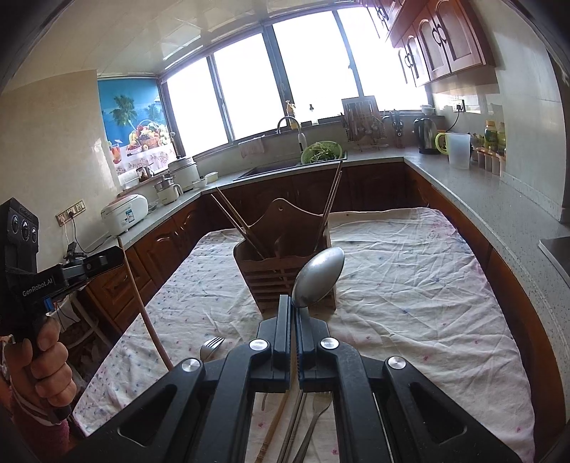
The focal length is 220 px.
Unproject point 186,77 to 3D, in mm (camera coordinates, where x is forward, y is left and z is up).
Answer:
(1692, 1136, 1849)

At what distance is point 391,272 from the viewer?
39.4cm

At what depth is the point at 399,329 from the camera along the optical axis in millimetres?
283

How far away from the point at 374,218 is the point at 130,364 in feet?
2.306

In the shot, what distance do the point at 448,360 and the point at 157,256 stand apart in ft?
4.502

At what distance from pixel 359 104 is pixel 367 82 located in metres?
0.446

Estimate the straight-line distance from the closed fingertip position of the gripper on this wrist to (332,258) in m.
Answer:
0.041

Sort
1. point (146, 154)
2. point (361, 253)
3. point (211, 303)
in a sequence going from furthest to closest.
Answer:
point (146, 154) > point (361, 253) > point (211, 303)

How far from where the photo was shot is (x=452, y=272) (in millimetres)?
335

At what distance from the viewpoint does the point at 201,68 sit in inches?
63.76

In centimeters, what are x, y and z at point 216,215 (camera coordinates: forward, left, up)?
(160.4, 56.3, 22.3)

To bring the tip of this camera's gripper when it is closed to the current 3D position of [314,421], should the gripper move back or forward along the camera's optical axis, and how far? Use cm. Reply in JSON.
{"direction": "forward", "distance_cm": 7.0}

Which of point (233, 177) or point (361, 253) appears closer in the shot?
point (361, 253)

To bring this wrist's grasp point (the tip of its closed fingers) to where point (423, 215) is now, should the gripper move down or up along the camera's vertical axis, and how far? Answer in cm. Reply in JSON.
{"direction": "up", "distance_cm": 11.8}

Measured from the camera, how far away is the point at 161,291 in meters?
0.531

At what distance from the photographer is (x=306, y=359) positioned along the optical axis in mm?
74

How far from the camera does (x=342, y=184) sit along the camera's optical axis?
1.267 metres

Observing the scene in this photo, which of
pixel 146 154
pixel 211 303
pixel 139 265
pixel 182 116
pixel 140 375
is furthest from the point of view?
pixel 182 116

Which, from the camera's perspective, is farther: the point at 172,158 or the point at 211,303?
the point at 172,158

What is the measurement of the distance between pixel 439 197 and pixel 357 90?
1.447 meters

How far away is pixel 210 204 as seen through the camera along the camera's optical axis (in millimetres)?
1564

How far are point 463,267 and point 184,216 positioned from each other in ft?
4.970

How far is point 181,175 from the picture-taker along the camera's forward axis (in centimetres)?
167.5

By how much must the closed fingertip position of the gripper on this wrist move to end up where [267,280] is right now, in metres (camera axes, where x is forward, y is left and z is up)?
(0.222, 0.038, -0.022)

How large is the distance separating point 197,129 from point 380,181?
197.0 cm

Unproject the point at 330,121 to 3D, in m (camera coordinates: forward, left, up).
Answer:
(1.627, -0.344, 1.043)

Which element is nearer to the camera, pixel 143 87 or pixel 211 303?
pixel 211 303
